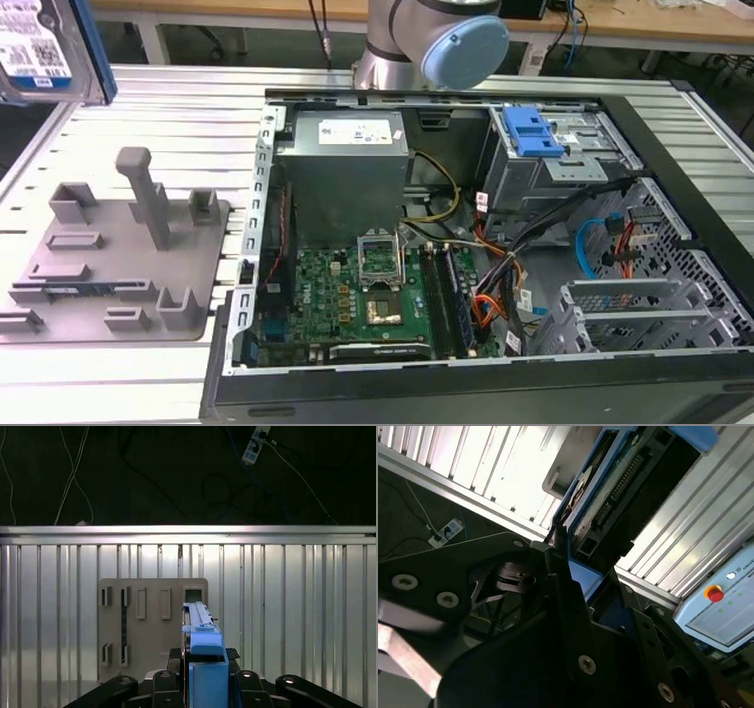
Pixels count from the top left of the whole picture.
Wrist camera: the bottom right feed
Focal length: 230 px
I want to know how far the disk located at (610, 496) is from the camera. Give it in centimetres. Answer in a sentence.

From where the picture was taken, the disk located at (610, 496) is about 10.6 cm away.

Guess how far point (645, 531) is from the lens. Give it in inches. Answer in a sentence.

The camera sees point (645, 531) at a depth of 18.4 in.

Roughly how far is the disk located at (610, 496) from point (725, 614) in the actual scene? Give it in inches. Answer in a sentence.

The segment joining the disk located at (610, 496) and point (725, 614) has a length of 22.9 in.

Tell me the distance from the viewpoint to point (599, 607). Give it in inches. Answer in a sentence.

Relative to the camera, point (599, 607) sits at a depth of 5.1 in.

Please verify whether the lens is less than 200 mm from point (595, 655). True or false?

True

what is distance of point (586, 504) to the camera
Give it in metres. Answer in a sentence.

The estimated depth of point (586, 504) from the camera is 0.133 m.

